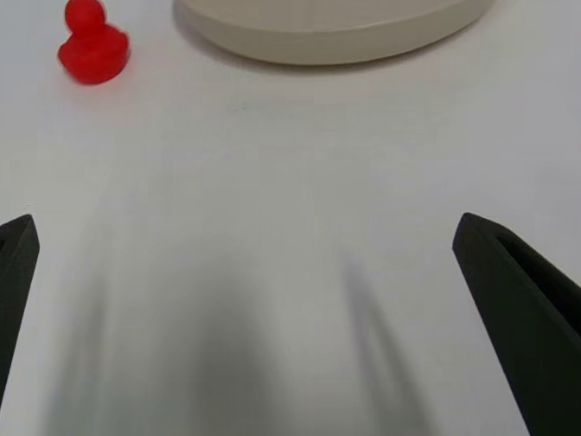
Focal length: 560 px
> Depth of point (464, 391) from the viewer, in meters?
0.189
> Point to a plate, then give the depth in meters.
(341, 35), 0.304 m
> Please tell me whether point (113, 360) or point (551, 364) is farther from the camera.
point (113, 360)
